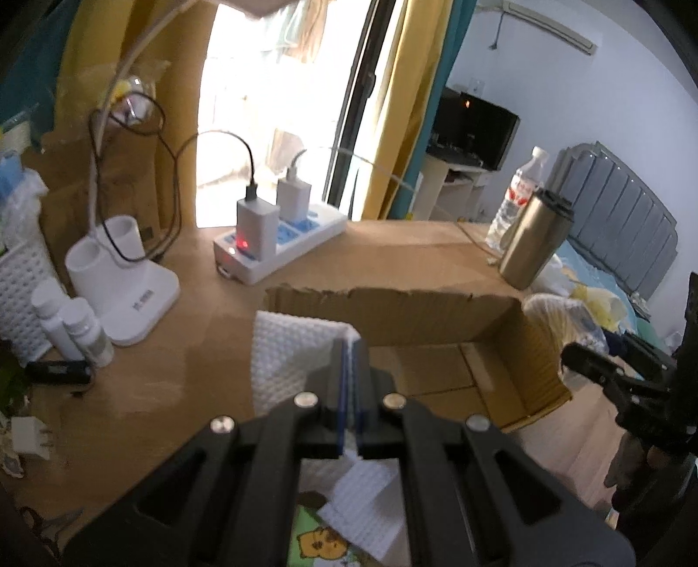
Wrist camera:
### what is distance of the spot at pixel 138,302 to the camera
around 20.3 cm

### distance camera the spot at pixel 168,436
around 14.1 cm

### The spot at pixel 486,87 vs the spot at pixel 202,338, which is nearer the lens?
the spot at pixel 202,338

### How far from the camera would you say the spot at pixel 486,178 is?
around 158.3 cm

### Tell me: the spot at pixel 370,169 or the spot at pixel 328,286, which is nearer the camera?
the spot at pixel 328,286

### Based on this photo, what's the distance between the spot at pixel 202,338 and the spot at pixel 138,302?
around 8.1 cm

